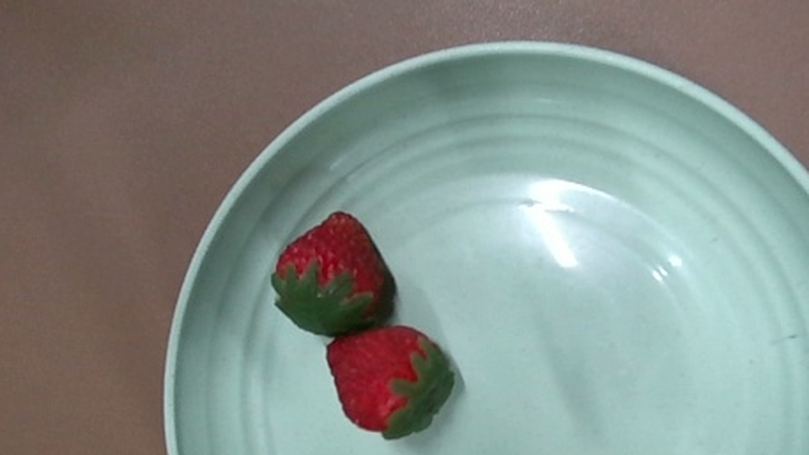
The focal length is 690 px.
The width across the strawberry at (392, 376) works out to 3 cm.
